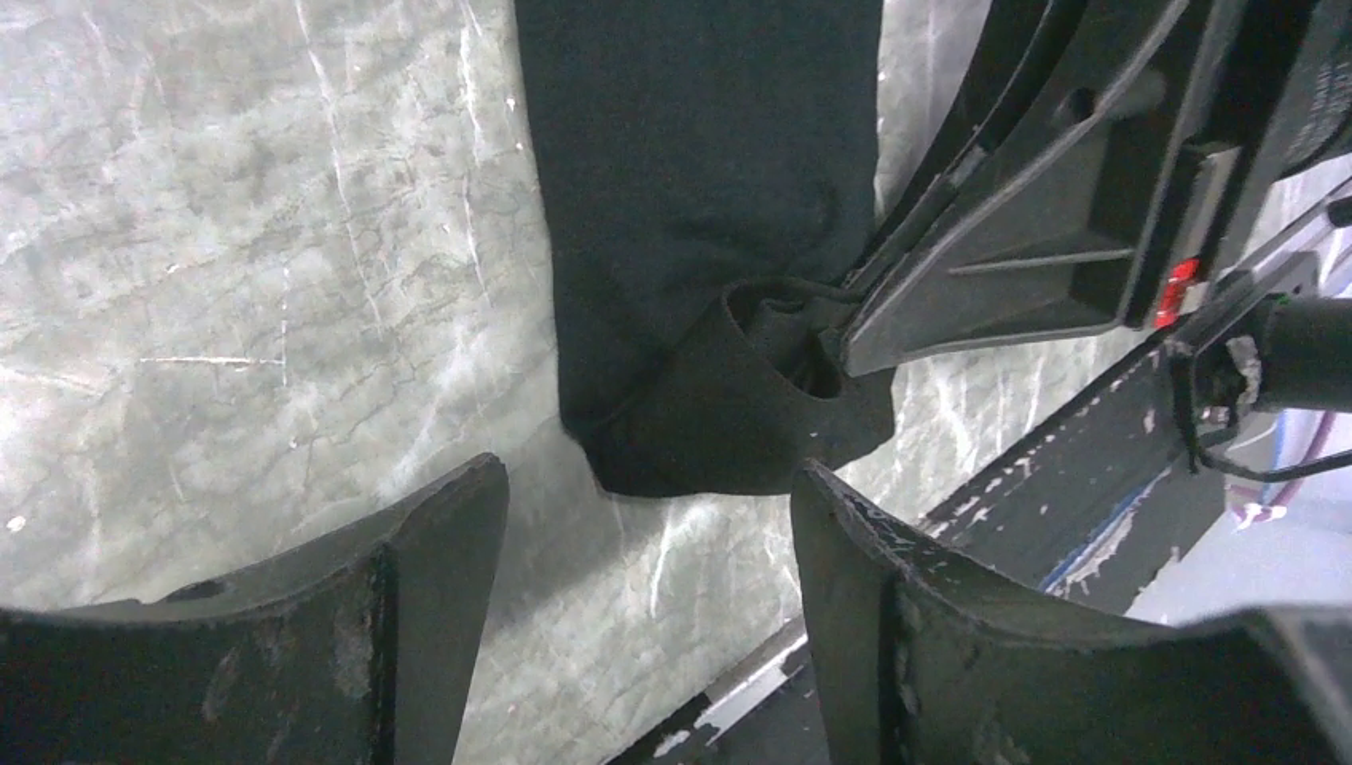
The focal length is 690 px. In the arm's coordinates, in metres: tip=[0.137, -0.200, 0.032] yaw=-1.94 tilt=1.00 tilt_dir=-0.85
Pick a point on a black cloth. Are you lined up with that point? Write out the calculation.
Black cloth: pixel (702, 102)
Where the gripper would land if lowered vertically: (598, 455)
Gap right in the picture ~ 0.025 m
Gap up in the picture ~ 0.087 m
Picture right, in the arm's axes = (cos(yaw), sin(yaw)) = (cos(-1.94), sin(-1.94)) = (-0.361, -0.933)
Picture up, in the arm's axes = (-sin(yaw), cos(yaw)) = (0.933, -0.361)
Move = gap right * picture right + gap up * picture up = 0.025 * (-0.361, -0.933) + 0.087 * (0.933, -0.361) = (0.072, -0.055) m
New position = tip + move = (0.137, -0.200) + (0.072, -0.055) = (0.209, -0.255) m
Distance to move = sqrt(0.072**2 + (-0.055)**2) = 0.091 m
Lined up (within 0.02 m)? 0.091 >= 0.02, so no
